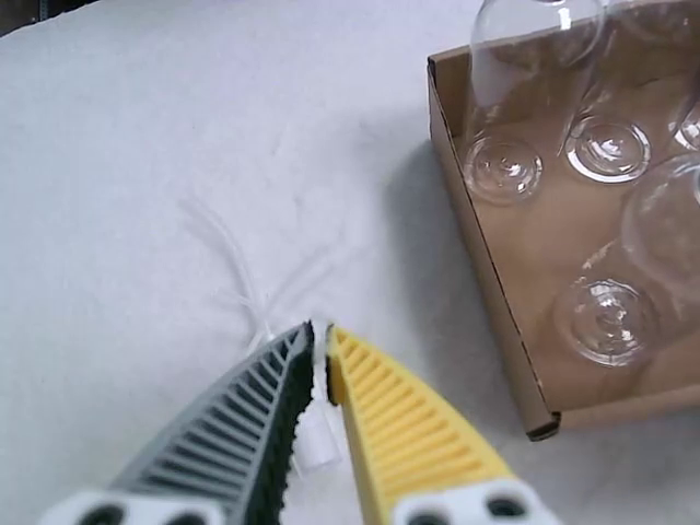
<question>Estimate depth: the point at (168, 370). (in millimetres) Number only.</question>
<answer>232</answer>
<question>Report the depth value at the point at (276, 457). (in millimetres) Number only.</question>
<answer>97</answer>
<question>For this image, determine the depth of the point at (292, 255). (in millimetres) Number only.</question>
<answer>248</answer>
<question>distance from camera to the point at (62, 222)? (in millimetres) Number only.</question>
<answer>280</answer>
